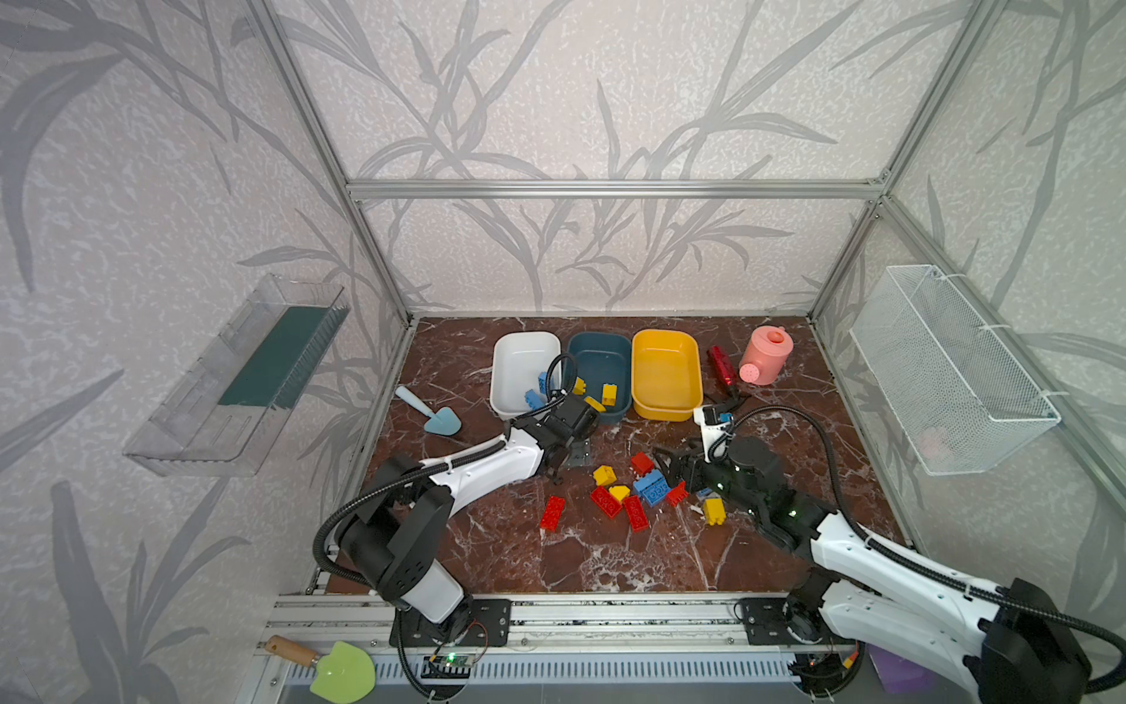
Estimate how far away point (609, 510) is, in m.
0.858
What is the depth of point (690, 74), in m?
0.811
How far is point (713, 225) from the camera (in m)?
1.066
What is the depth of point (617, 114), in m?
0.863
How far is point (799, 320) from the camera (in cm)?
122.9
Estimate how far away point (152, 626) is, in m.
0.563
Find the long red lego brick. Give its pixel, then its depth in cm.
(554, 511), 86.2 cm
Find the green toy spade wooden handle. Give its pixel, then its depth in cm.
(345, 673), 70.5 cm
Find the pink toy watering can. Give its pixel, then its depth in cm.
(769, 347), 100.5 cm
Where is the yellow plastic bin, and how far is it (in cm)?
(666, 374), 108.7 cm
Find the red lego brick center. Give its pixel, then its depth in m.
(610, 504), 0.875 m
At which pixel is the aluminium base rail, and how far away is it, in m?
(552, 641), 0.740 m
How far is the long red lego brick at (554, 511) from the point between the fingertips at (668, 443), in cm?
26.9
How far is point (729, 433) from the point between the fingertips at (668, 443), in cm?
14.3
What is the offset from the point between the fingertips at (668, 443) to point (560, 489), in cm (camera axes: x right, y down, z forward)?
-20.8, 11.9, 10.6
